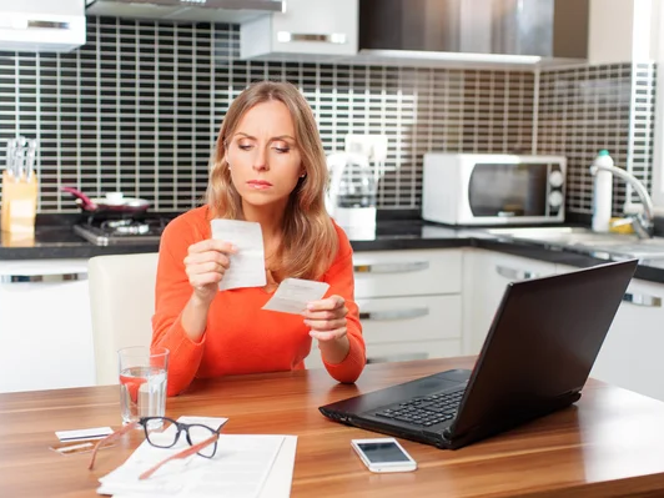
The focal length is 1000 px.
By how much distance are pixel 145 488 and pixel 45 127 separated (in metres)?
2.67

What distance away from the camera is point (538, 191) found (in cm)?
402

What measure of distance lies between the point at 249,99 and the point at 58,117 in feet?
6.41

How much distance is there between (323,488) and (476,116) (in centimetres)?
325

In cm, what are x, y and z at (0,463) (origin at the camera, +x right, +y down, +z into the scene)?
(-45, 29, 135)

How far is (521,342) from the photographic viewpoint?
1.42 metres

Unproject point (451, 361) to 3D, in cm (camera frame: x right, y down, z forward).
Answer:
(24, 23, 201)

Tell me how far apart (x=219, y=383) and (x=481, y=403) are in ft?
1.77

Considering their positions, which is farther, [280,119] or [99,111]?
[99,111]

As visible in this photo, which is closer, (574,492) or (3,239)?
(574,492)

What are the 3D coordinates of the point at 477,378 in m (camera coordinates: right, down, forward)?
(0.20, 0.18, 1.40)

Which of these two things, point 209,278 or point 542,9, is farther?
point 542,9

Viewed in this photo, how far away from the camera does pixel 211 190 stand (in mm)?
2005

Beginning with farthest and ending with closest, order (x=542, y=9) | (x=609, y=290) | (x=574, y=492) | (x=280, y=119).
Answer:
(x=542, y=9)
(x=280, y=119)
(x=609, y=290)
(x=574, y=492)

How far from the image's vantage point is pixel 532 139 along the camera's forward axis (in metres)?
4.42

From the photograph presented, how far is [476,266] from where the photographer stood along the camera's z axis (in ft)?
12.0

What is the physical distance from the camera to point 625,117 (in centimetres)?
384

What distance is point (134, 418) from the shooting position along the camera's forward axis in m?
1.53

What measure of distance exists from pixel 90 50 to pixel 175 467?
2679 mm

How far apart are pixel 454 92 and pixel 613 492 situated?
311 cm

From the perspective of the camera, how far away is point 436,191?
405 cm

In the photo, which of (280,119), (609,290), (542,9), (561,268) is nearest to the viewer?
(609,290)

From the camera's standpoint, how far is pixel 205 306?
1739 mm
